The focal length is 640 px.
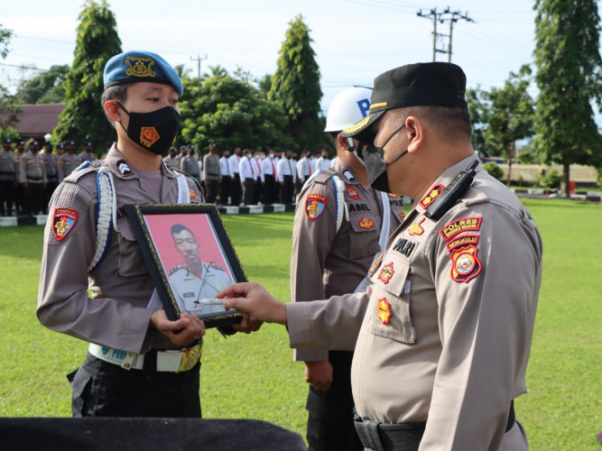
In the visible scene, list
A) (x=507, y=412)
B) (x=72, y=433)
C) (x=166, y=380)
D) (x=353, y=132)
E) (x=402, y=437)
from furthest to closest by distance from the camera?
(x=166, y=380), (x=353, y=132), (x=402, y=437), (x=507, y=412), (x=72, y=433)

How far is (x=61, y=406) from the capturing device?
4333 mm

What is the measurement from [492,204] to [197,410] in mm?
1551

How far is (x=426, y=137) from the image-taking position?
1834 mm

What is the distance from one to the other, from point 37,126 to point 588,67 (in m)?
38.3

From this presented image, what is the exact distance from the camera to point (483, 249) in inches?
59.5

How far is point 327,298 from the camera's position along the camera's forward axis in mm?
3233

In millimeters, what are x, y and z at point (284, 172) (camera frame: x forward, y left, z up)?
(23811, 600, 1950)

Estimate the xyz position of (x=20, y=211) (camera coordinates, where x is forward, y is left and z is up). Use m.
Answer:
(17.83, 7.77, 0.39)

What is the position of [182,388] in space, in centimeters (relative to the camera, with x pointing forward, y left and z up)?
(249, 46, -63)

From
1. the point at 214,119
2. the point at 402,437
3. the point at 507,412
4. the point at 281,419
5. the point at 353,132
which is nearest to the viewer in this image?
the point at 507,412

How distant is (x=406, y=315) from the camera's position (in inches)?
66.7

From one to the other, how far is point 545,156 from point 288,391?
33.6 meters

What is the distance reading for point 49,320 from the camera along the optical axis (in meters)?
2.31

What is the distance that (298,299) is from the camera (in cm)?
315

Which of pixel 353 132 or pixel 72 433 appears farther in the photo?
pixel 353 132

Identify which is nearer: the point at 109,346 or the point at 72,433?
the point at 72,433

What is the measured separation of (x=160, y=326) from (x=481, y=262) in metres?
1.20

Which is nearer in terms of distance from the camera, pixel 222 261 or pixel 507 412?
pixel 507 412

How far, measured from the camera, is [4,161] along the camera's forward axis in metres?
15.9

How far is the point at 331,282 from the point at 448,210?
161 centimetres

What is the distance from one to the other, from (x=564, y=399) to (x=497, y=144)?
41.6 meters

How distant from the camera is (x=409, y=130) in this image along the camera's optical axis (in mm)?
1866
